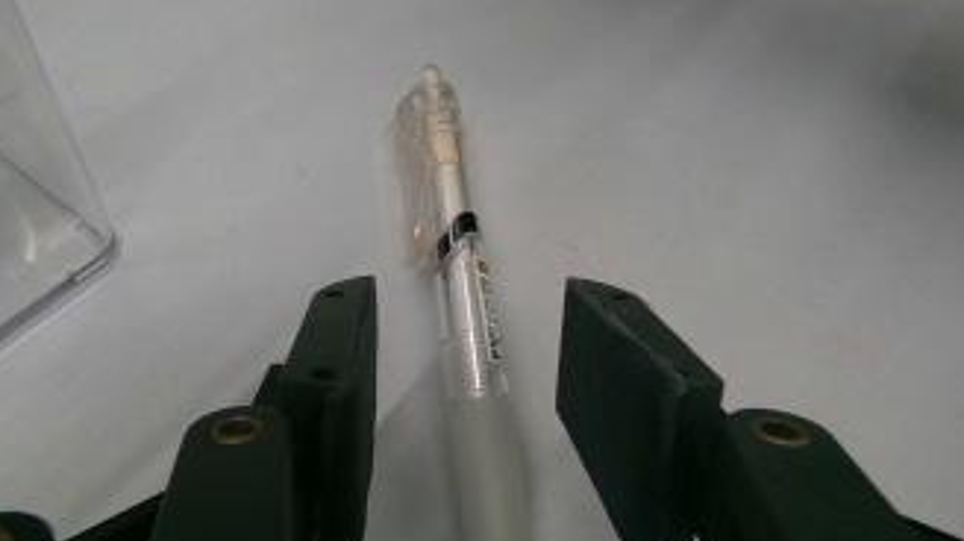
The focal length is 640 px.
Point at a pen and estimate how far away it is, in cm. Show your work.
Pixel: (483, 439)
Edges: (445, 379), (503, 370)
Size in pixels = sqrt((503 - 445)**2 + (379 - 370)**2) = 59 px
Physical size ~ 1.0 cm
Distance from the camera = focal length * physical size / size in pixels = 640 * 1.0 / 59 = 10.8 cm
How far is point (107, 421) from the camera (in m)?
0.11
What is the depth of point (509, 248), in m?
0.14
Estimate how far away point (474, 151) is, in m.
0.16
